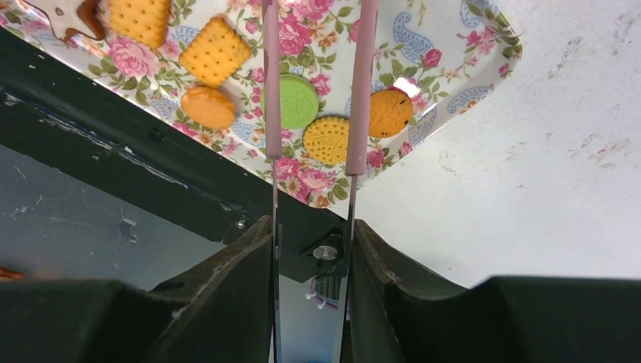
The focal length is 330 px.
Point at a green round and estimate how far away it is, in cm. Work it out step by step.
Position in the image: (299, 98)
Opposite edges: (298, 76), (300, 128)
Apparent size = √((300 - 298)² + (128 - 76)²) = 52 px
Physical size ≈ 4.1 cm
Distance from the camera = focal length · physical size / apparent size = 330 · 4.1 / 52 = 26.0 cm
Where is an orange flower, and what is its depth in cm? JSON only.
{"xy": [330, 39], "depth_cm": 22.1}
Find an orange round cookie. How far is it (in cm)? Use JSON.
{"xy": [390, 106], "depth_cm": 24.6}
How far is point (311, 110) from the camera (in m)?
0.251
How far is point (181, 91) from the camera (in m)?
0.256
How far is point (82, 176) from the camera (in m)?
0.332
